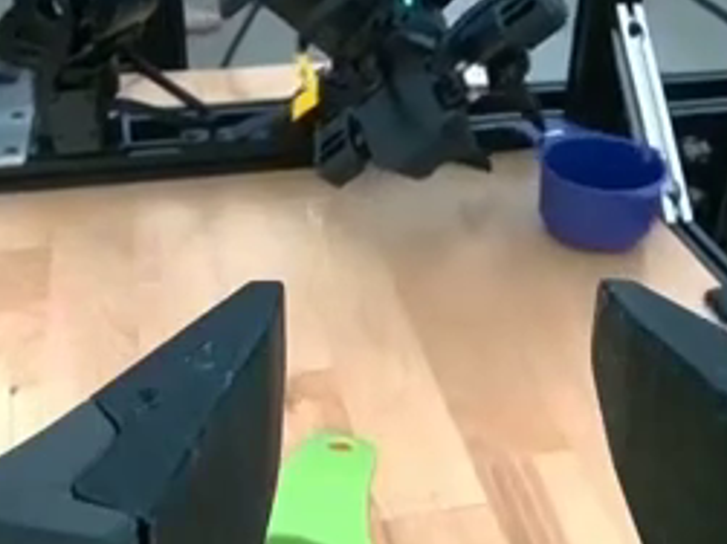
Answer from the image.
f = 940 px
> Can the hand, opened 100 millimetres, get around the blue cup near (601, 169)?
Yes.
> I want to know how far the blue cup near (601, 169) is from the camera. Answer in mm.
598 millimetres.
